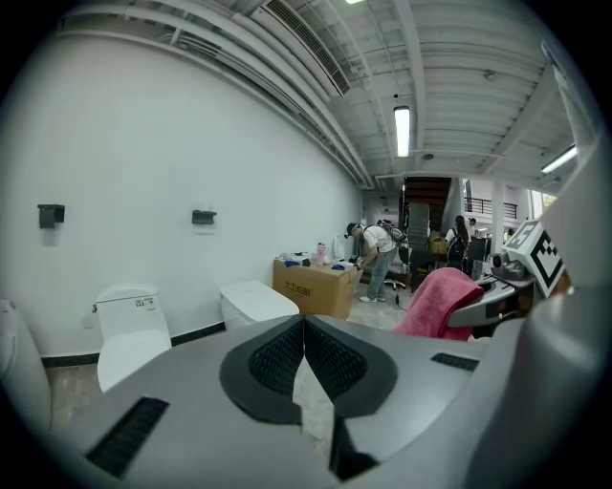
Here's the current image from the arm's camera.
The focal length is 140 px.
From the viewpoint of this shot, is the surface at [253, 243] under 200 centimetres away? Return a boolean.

true

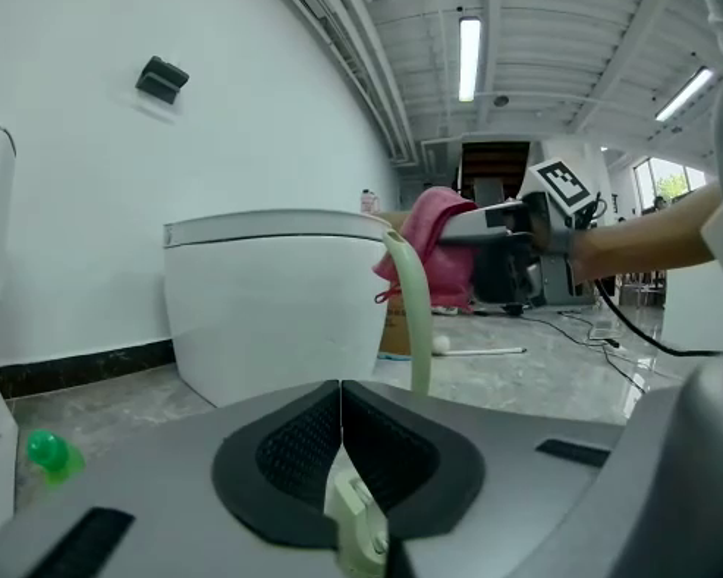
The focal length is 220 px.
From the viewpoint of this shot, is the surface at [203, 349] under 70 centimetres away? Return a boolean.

true

